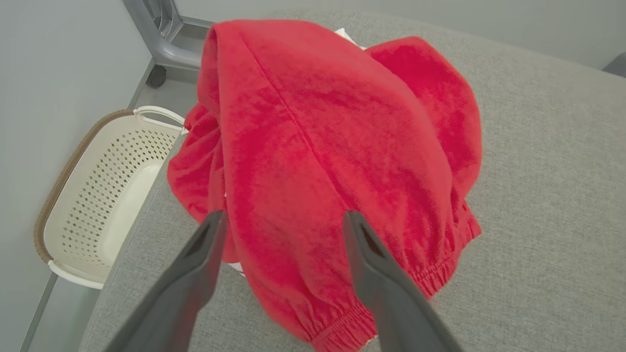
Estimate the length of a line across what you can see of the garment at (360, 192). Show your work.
True span ≈ 16.8 cm
Edges: (234, 21), (434, 292)
Span in pixels = √((434 - 234)² + (292 - 21)²) = 337 px
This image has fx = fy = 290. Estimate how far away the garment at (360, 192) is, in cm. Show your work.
Distance from the camera = focal length × true span / span in pixels = 290 × 16.8 / 337 = 14.5 cm
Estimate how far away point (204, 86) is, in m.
0.171
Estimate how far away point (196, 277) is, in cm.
7.7
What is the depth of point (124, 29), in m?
0.577
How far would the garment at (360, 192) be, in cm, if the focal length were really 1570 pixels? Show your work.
Distance from the camera = focal length × true span / span in pixels = 1570 × 16.8 / 337 = 78.3 cm
